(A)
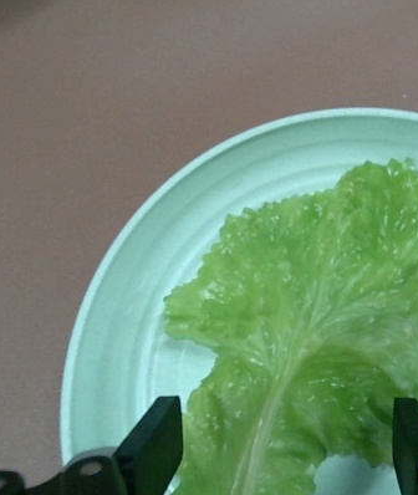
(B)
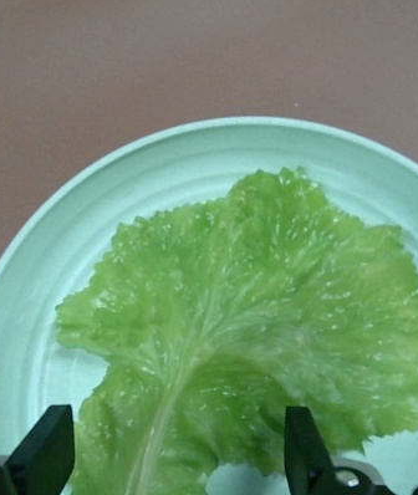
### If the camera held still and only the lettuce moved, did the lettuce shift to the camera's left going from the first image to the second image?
Yes.

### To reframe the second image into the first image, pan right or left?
Left.

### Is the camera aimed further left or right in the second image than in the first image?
Right.

